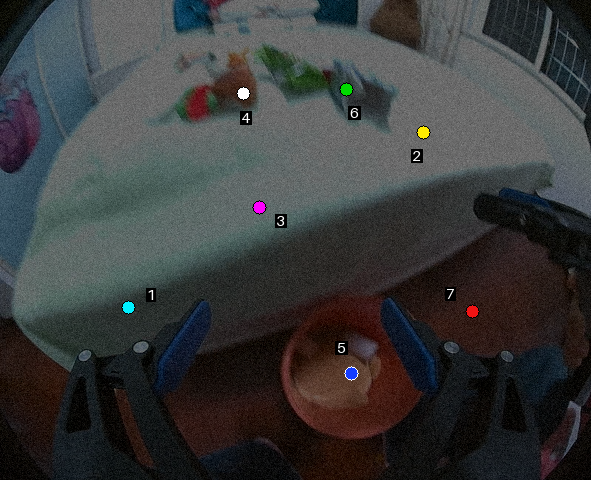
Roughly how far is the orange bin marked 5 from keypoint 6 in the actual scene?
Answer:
around 49.5 cm
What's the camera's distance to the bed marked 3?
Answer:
around 15.2 cm
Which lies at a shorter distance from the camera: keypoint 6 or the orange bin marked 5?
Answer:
keypoint 6
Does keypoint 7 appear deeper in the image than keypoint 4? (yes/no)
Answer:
yes
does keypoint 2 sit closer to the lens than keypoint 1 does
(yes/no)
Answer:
no
